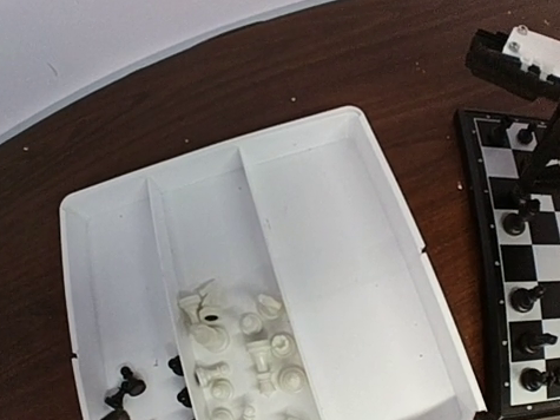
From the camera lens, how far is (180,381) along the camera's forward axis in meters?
0.274

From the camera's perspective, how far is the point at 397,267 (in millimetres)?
299

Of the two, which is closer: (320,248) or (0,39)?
(320,248)

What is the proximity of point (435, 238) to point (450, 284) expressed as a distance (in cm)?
4.1

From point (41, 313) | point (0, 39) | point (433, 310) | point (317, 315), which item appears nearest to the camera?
point (433, 310)

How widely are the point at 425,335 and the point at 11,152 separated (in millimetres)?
475

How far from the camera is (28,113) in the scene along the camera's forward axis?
432 millimetres

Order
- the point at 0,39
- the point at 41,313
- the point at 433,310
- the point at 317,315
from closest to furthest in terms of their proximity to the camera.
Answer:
the point at 433,310 → the point at 317,315 → the point at 41,313 → the point at 0,39

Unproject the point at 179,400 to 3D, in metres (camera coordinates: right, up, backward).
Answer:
(-0.075, -0.138, -0.261)

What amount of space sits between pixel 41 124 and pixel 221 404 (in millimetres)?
372

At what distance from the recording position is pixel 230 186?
34.1 centimetres

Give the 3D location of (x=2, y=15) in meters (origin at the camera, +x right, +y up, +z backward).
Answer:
(-0.293, 0.208, -0.317)

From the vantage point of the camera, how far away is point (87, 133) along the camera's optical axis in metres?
0.392

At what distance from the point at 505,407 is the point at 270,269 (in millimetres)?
210

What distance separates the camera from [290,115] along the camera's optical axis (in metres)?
0.375

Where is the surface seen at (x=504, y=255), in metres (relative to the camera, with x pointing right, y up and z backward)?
(0.179, -0.035, -0.281)

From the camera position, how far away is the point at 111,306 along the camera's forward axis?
304mm

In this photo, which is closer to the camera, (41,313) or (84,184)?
(41,313)

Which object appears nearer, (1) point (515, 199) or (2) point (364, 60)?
(1) point (515, 199)

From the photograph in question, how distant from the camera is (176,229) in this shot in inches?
12.94

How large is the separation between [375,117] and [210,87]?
0.565ft

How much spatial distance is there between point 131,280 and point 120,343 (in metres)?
0.054

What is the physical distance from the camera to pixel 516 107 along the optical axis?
362mm
